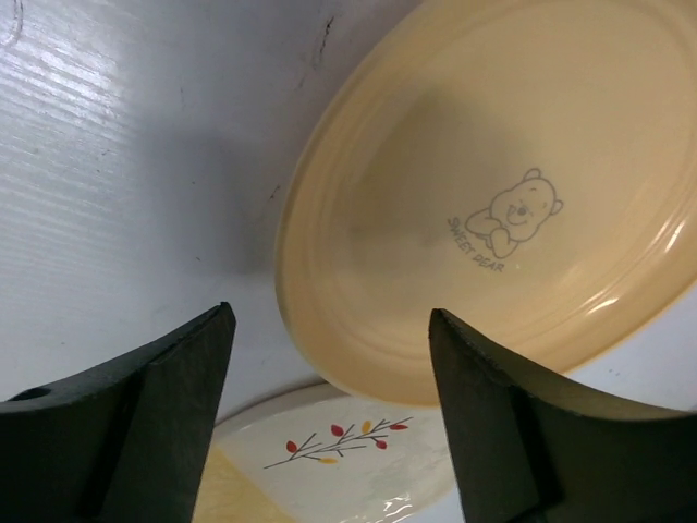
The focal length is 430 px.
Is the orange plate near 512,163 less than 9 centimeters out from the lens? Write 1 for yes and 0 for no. 0
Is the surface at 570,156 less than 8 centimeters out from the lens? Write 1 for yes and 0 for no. 0
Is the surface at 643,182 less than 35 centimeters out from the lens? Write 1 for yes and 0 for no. 1
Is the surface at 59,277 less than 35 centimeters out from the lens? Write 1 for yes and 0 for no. 1
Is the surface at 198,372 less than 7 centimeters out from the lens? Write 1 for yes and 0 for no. 0
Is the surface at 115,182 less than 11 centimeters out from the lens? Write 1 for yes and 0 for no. 0
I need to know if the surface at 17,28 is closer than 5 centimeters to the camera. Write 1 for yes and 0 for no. 0
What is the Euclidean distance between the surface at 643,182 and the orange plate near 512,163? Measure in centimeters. 7.0 centimeters.
